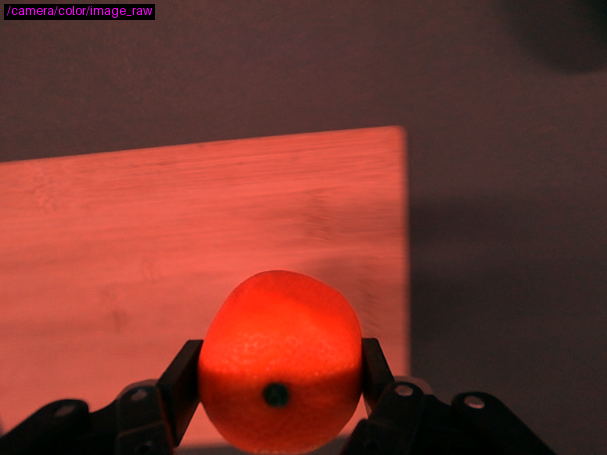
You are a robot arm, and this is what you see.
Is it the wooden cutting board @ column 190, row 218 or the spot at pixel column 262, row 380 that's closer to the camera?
spot at pixel column 262, row 380
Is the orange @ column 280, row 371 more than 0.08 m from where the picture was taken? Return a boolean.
true
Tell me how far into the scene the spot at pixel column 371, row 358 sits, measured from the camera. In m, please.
0.14
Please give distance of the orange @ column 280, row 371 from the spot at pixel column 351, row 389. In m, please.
0.03
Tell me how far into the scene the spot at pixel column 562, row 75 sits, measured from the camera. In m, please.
0.23
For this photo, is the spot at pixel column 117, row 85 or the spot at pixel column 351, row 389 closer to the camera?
spot at pixel column 351, row 389
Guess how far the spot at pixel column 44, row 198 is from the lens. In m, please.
0.24
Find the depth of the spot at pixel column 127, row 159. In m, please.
0.24
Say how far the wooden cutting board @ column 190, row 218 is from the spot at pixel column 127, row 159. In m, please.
0.05
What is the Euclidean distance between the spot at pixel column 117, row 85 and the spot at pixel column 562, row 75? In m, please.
0.29
